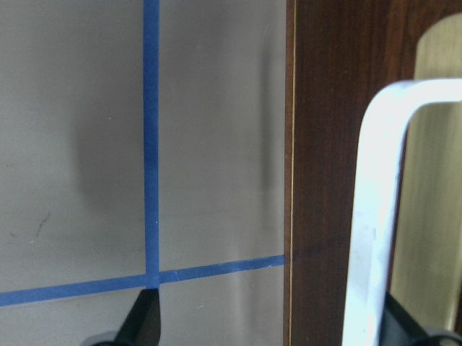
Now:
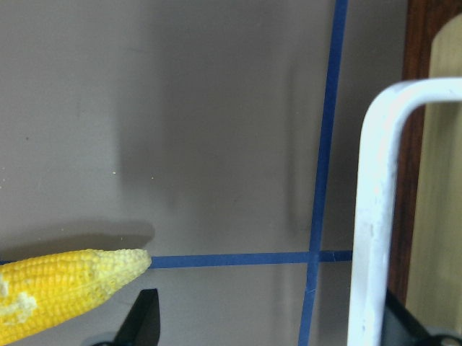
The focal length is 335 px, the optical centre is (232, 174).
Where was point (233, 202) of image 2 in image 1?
[38, 227]
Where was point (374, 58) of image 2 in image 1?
[199, 55]
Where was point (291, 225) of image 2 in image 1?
[120, 247]
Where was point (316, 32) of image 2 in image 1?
[123, 24]
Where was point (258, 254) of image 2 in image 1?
[81, 283]
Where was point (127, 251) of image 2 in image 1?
out of view
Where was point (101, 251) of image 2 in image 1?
out of view
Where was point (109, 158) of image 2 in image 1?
out of view
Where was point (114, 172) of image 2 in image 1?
out of view
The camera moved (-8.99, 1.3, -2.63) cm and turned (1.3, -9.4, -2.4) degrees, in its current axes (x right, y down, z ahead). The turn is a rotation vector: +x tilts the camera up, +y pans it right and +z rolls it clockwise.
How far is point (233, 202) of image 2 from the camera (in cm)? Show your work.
Same point in image 1: (38, 227)
Lens distortion: small
Corrected for the turn = (38, 227) rotated by (-1.3, 9.4, 2.4) degrees = (103, 224)
Parallax in x = 103 - 233 = -130 px
Pixels from centre = 103 - 232 = -129 px
Depth = (focal length * move right - pixels from centre * move ahead) / parallax = (335 * (-8.99) - (-129) * (-2.63)) / (-130) = (-3011.65 - 339.27) / (-130) = -3350.92 / (-130) = 25.8 cm
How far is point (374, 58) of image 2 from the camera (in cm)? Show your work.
Same point in image 1: (199, 55)
Lens distortion: small
Corrected for the turn = (199, 55) rotated by (-1.3, 9.4, 2.4) degrees = (259, 64)
Parallax in x = 259 - 374 = -115 px
Pixels from centre = 259 - 232 = 27 px
Depth = (focal length * move right - pixels from centre * move ahead) / parallax = (335 * (-8.99) - 27 * (-2.63)) / (-115) = (-3011.65 - (-71.01)) / (-115) = -2940.64 / (-115) = 25.6 cm
